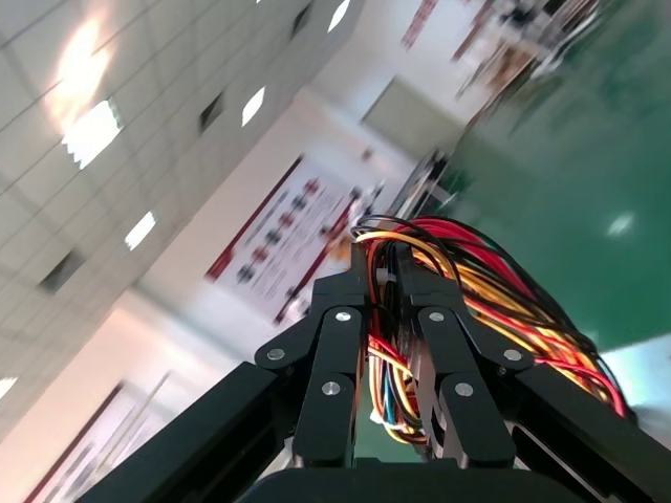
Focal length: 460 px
Report the depth value at the spot at pixel 598,318.
[A] 2.2 metres
[B] 4.0 metres
-> A
Estimate depth: the spot at pixel 598,328.
[A] 2.2 metres
[B] 1.3 metres
-> A
Work out how far the spot at pixel 588,303 is from the camera's viewpoint.
[A] 2.3 metres
[B] 1.5 metres
[C] 3.7 metres
[D] 0.9 metres
-> A
Camera distance of the spot at pixel 628,333?
[A] 2.0 metres
[B] 1.2 metres
-> A
What is the depth value of the spot at pixel 74,464?
[A] 16.2 metres
[B] 6.4 metres
[C] 10.2 metres
-> B
Range to the spot at pixel 212,420?
[A] 0.1 metres
[B] 0.2 metres
-> A
Taking depth into account, what's the distance between the spot at pixel 588,303 and the spot at pixel 667,225?
[A] 0.2 metres
[B] 0.3 metres
[C] 0.5 metres
[D] 0.4 metres
-> C
